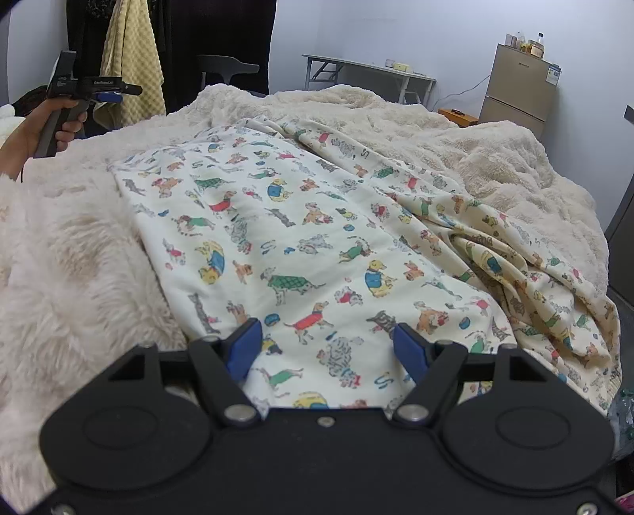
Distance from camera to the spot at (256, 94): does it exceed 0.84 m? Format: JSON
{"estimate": true}
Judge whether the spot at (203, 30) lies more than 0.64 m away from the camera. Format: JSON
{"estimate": true}
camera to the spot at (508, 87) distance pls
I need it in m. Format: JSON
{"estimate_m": 1.18}
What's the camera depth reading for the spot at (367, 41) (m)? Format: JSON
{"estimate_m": 2.04}
